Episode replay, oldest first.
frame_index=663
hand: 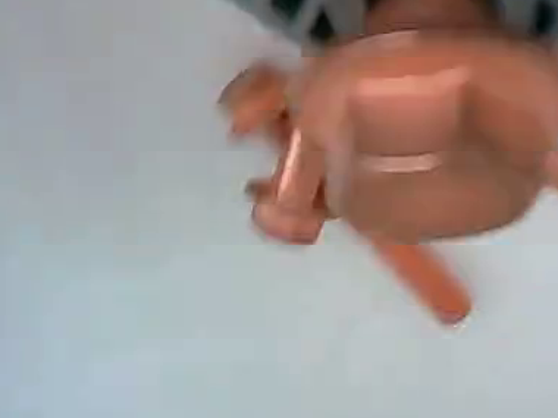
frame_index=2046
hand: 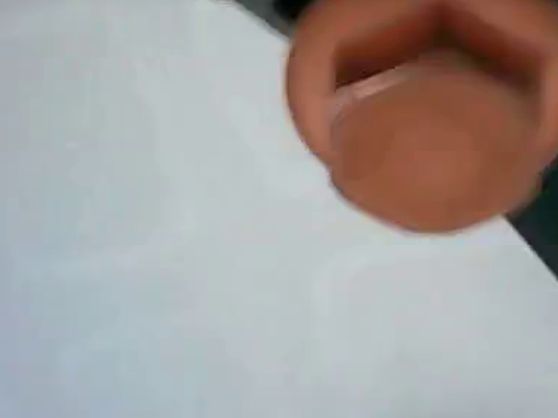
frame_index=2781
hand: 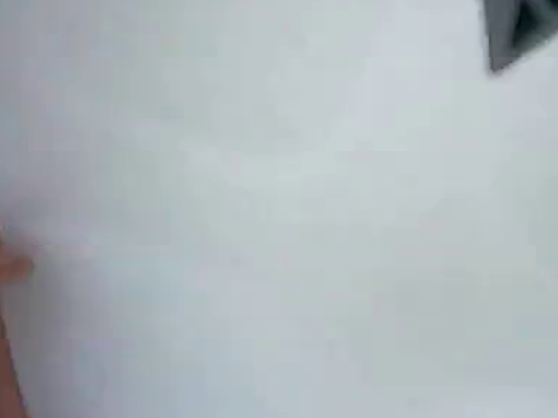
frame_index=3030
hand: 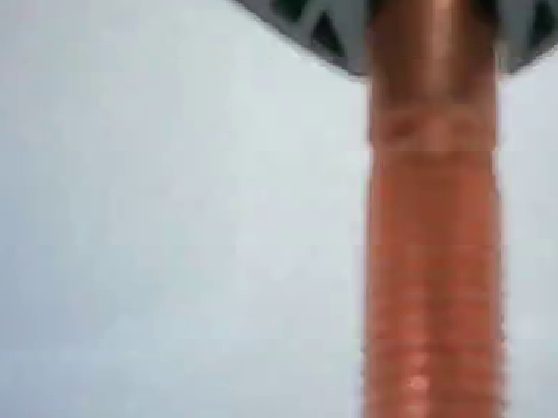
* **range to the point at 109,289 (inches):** 7.1
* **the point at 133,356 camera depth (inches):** 7.4
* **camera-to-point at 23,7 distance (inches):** 6.2
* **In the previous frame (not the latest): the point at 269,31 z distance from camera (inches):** 7.6
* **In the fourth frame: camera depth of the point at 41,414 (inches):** 7.8
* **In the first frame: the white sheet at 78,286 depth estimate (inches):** 12.0
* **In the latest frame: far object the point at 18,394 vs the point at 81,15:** point at 18,394
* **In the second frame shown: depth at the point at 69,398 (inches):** 8.2
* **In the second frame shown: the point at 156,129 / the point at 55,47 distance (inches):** 1.9
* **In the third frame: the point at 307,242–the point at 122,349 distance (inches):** 2.3
